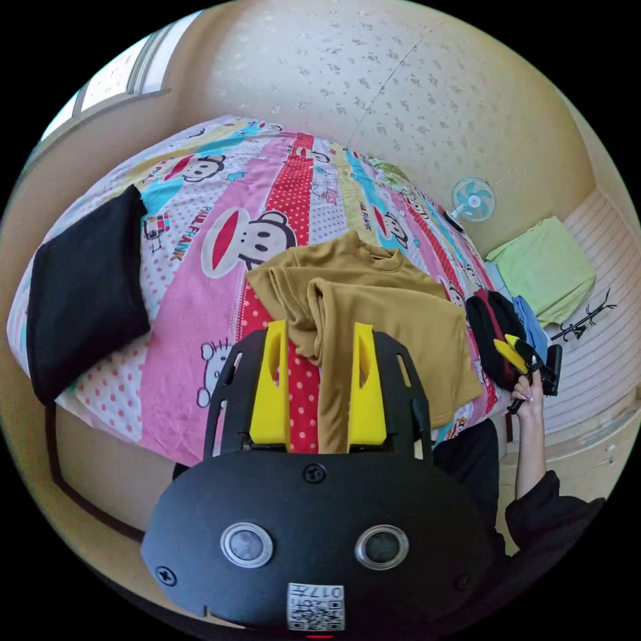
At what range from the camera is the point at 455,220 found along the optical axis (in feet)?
3.727

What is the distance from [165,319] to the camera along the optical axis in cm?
19.1

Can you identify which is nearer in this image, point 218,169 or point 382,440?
point 382,440

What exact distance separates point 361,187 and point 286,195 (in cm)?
42.4

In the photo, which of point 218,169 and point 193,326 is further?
point 218,169

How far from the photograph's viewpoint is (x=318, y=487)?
42 millimetres

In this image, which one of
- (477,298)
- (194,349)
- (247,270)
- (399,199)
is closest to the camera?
(194,349)

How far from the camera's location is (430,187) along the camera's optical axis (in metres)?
1.108

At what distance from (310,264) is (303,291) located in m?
0.069

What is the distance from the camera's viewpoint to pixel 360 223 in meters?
0.482

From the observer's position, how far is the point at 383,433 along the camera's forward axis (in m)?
0.063

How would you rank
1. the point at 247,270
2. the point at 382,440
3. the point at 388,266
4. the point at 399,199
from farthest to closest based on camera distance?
the point at 399,199
the point at 388,266
the point at 247,270
the point at 382,440

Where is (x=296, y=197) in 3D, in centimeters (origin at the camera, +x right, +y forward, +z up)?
(-6.6, 41.2, 32.5)

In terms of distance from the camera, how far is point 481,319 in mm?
521

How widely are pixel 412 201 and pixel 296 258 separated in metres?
1.043

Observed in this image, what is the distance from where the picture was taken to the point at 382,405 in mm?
73

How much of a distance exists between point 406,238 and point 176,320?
68.4 centimetres

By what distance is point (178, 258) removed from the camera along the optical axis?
0.777ft

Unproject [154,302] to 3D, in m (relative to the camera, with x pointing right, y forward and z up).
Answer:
(-0.224, 0.192, 0.032)

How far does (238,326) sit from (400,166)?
155.9cm

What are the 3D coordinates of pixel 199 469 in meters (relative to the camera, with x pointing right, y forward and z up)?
(-0.039, 0.042, -0.046)

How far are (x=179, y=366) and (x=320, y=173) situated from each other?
2.336 feet
